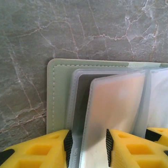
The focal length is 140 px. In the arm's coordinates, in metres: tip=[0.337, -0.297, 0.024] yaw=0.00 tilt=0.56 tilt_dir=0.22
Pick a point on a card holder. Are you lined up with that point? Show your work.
Card holder: pixel (58, 91)
Going straight down, the gripper lands at: (84, 131)
Offset right in the image ≈ -0.014 m
Offset up in the image ≈ 0.032 m
Image right, in the arm's axes = (cos(yaw), sin(yaw)) = (cos(0.00), sin(0.00)) = (1.000, 0.000)
Image up, in the arm's axes = (-sin(yaw), cos(yaw)) = (0.000, 1.000)
Move = offset right × image right + offset up × image up = -0.014 × (1.000, 0.000) + 0.032 × (0.000, 1.000) = (-0.014, 0.032) m
New position = tip + move = (0.337, -0.297) + (-0.014, 0.032) = (0.323, -0.265) m
Length of the move = √((-0.014)² + 0.032²) = 0.035 m
Lined up (within 0.02 m)? 0.035 ≥ 0.02, so no
